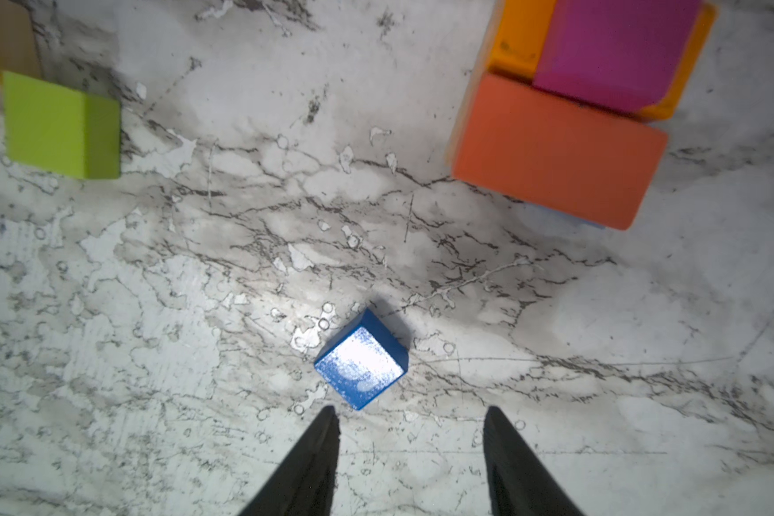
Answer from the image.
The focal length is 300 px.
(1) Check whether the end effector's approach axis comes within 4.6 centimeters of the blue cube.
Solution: yes
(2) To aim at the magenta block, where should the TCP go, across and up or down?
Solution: right 5.0 centimeters, up 9.8 centimeters
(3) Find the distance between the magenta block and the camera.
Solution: about 7.1 centimeters
